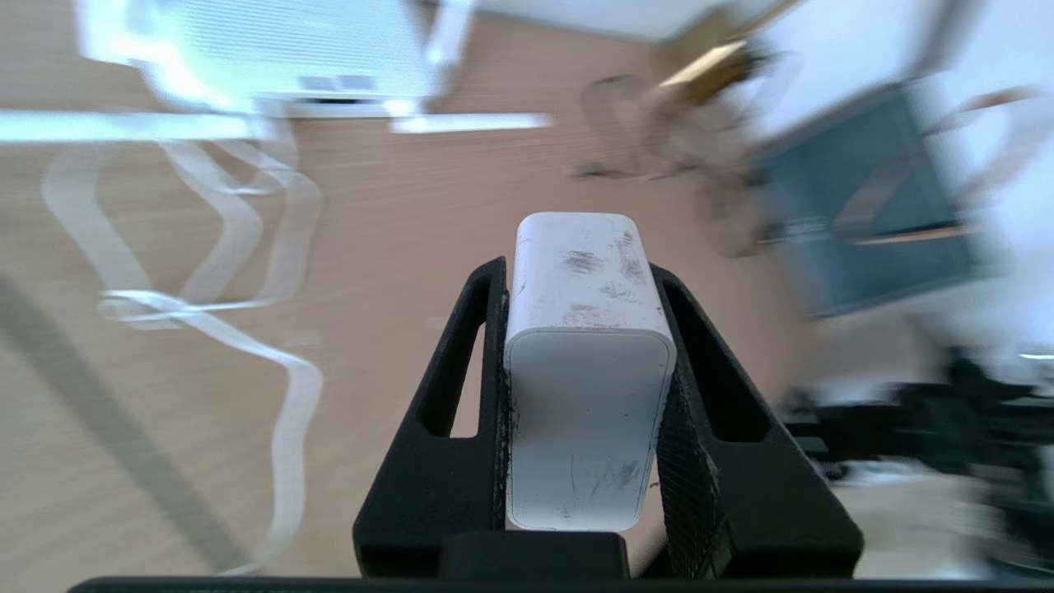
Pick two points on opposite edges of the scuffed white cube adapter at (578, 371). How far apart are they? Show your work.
True span ≈ 2.9 cm
Endpoints: (507, 369), (671, 374)
Span in the image = √((671 − 507)² + (374 − 369)²) = 164 px
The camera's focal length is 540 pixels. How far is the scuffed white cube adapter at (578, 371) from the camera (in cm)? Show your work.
Depth = focal length × true span ÷ span in the image = 540 × 2.9 ÷ 164 = 9.5 cm
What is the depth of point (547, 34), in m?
0.648
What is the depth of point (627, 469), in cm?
10.7
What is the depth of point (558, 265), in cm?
10.7
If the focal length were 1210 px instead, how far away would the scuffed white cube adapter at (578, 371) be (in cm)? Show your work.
Depth = focal length × true span ÷ span in the image = 1210 × 2.9 ÷ 164 = 21.4 cm
